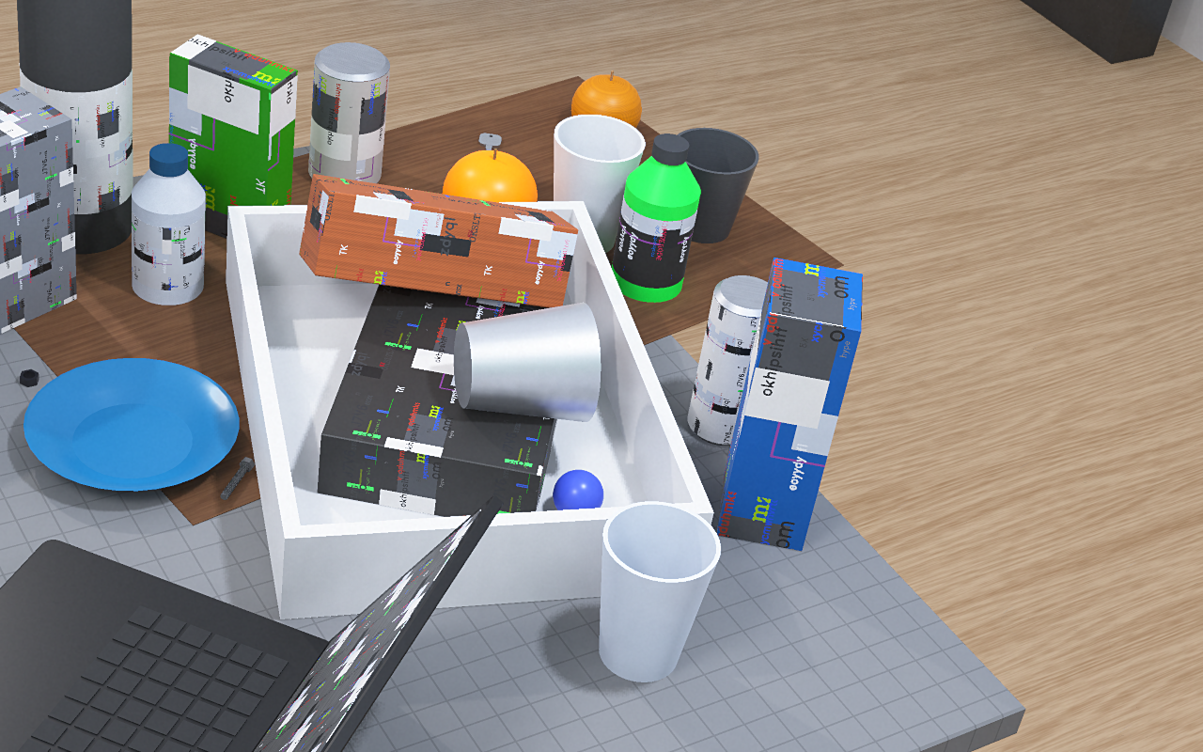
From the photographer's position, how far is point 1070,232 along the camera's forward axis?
371.7 cm

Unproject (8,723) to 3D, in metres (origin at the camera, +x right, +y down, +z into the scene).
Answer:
(-0.370, 0.217, 1.230)

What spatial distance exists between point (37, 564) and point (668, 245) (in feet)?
1.982

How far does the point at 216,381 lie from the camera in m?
1.544

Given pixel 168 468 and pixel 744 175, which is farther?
pixel 744 175

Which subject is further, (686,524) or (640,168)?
(640,168)

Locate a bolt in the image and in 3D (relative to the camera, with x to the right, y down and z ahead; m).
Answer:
(240, 474), at (-0.266, 0.072, 1.451)

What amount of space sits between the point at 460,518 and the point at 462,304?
27.3 centimetres

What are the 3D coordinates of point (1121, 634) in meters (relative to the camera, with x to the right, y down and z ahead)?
(0.750, 0.373, 2.840)

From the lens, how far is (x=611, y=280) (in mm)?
1597

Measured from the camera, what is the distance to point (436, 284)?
1.542 meters

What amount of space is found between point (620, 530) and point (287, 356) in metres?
0.378

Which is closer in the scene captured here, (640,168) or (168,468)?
(168,468)

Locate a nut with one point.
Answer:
(26, 376)

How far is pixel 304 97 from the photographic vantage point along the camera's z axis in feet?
12.211

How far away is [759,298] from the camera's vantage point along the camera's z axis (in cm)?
150.2

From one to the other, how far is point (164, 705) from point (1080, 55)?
11.358 feet

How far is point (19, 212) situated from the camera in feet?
4.938

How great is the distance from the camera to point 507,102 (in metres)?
1.953
